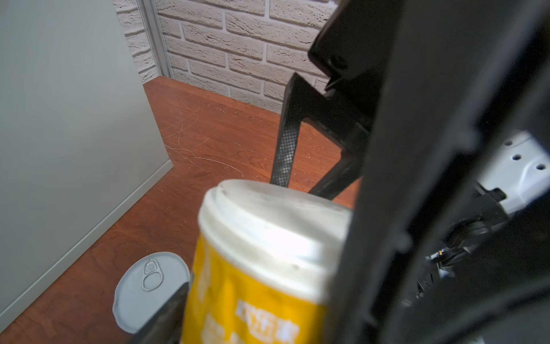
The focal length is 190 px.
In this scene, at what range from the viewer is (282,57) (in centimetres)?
51.6

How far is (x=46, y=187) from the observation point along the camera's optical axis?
0.216 metres

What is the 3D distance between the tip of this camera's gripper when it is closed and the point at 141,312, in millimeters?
182

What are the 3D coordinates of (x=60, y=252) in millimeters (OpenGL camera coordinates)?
(-274, -88, -252)

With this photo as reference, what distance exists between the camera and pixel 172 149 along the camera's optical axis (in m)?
0.431

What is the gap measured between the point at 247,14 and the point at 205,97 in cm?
23.0

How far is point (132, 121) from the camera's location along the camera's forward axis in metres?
0.285

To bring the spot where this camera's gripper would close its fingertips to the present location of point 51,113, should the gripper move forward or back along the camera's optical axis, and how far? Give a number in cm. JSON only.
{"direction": "forward", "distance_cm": 10.6}

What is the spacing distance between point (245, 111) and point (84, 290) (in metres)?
0.473

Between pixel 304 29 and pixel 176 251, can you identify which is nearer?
pixel 176 251

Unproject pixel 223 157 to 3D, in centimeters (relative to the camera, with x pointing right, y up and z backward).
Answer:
(-10.5, 4.5, -43.1)

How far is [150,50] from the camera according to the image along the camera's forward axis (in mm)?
612

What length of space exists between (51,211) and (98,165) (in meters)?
0.067

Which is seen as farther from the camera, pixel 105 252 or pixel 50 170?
pixel 105 252

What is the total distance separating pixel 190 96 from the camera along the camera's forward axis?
576 mm

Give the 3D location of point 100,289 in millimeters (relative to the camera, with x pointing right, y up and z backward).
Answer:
(-225, -136, -255)

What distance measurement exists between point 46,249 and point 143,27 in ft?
1.990

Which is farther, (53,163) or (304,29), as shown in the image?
(304,29)

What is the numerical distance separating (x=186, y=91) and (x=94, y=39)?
39.6cm

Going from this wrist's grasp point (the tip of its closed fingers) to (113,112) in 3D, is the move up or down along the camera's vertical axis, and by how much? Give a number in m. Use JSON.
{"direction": "up", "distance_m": 0.134}

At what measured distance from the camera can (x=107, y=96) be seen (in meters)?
0.243

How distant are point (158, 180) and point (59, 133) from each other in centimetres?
16.8

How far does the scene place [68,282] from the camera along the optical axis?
257 mm

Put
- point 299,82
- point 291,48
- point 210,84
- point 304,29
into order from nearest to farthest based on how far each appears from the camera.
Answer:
point 299,82, point 304,29, point 291,48, point 210,84

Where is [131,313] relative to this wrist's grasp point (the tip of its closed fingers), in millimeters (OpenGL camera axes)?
(-139, -75, -101)

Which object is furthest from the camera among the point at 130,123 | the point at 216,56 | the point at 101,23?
the point at 216,56

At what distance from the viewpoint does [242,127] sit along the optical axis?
1.660 feet
